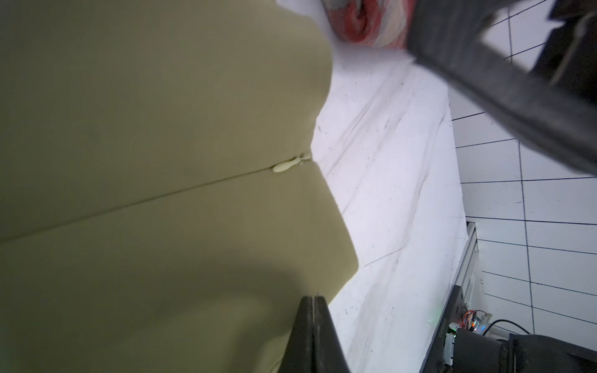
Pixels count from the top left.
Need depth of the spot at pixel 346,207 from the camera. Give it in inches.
That's 6.7 in.
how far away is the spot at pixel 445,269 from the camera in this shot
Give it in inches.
About 13.6 in from the camera.
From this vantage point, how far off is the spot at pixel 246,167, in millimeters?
It's about 97 mm away.
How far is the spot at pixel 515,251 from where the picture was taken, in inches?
I'd say 18.4 in.
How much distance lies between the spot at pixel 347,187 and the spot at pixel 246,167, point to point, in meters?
Estimated: 0.098 m.
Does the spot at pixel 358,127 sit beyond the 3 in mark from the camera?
Yes.
